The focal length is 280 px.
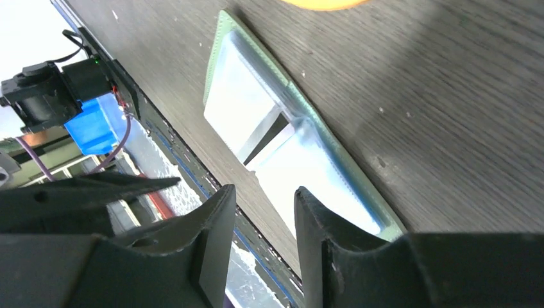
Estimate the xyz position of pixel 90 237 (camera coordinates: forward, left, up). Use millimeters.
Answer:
(35, 23, -10)

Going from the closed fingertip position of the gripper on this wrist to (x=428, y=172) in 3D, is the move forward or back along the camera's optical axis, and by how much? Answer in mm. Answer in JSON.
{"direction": "back", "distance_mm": 34}

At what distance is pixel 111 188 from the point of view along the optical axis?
0.600 feet

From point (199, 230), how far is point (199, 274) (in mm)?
16

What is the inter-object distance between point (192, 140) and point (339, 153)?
0.763 ft

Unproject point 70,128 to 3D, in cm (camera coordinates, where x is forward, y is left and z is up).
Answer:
(86.4, 62.4, 9.3)

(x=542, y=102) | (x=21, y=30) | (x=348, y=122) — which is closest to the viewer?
(x=542, y=102)

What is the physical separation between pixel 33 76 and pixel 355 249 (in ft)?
1.69

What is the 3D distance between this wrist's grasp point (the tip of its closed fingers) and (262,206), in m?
0.13

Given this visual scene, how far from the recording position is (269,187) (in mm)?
214

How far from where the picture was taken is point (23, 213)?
156 millimetres

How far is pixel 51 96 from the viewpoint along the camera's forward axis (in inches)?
16.14

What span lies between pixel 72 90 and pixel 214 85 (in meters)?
0.38

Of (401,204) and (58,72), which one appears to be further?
(58,72)

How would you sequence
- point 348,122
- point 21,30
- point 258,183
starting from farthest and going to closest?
1. point 21,30
2. point 258,183
3. point 348,122

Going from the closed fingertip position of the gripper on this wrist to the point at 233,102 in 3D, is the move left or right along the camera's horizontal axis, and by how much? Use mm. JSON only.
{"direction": "left", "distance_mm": 20}

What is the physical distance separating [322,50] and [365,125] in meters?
0.04

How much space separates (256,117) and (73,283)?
0.15 metres

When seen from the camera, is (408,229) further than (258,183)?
No

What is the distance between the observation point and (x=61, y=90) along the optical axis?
1.402 ft

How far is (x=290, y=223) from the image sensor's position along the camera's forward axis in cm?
21.7

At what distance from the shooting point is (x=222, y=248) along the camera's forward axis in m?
0.11

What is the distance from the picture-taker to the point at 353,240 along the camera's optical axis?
7.5 centimetres

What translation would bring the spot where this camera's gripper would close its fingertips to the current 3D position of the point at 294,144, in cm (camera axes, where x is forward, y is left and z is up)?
(1.3, -1.8, 2.5)

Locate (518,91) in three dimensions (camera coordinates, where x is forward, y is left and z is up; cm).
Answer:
(8.0, -7.3, 1.9)

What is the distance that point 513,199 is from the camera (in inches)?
3.75

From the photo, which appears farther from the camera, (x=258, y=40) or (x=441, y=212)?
(x=258, y=40)
